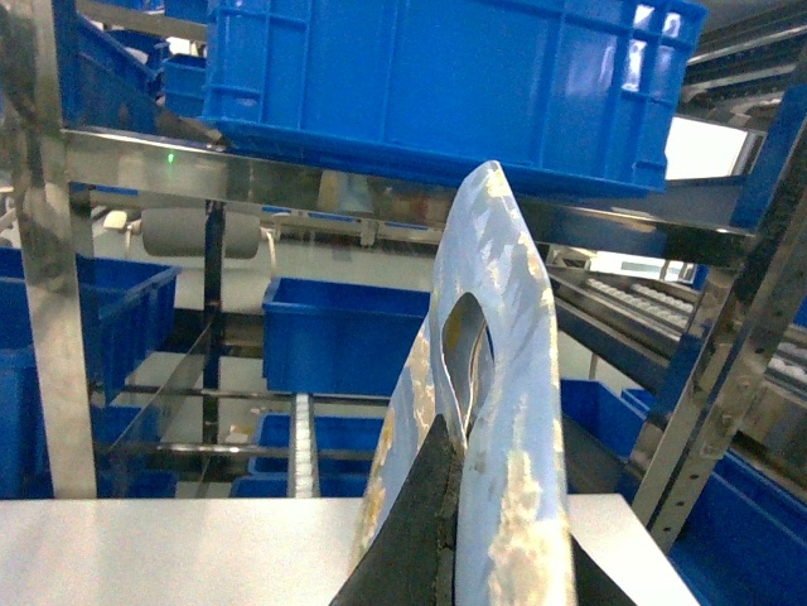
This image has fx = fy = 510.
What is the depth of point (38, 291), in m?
0.407
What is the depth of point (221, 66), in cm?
37.9
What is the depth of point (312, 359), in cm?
93.9
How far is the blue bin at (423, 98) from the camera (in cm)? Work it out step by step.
Real size: about 40.7 cm
Endpoints: (206, 98), (677, 98)
Size in the image = 677 - 206 = 471 px
Depth = focal length * real size / size in the image = 510 * 40.7 / 471 = 44.1 cm
